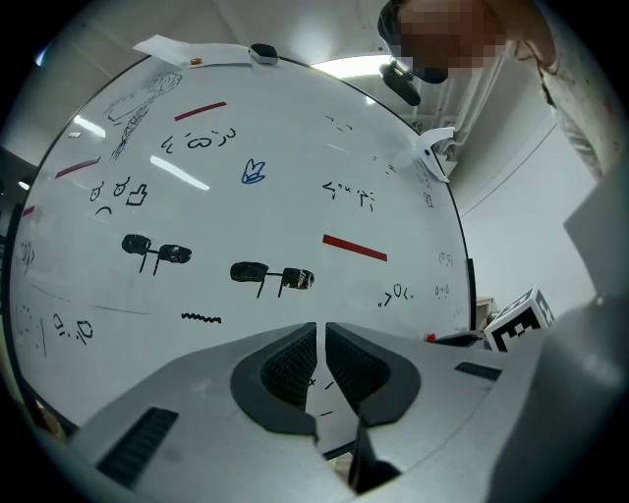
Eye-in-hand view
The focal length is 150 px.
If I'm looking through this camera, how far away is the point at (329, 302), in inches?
6.1 inches
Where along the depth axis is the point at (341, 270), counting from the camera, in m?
0.168 meters
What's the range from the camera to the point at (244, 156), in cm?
14.7 centimeters
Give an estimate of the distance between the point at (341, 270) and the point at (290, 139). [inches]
7.6 inches
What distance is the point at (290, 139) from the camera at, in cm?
17.9 centimeters
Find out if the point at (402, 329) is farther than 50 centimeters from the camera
No
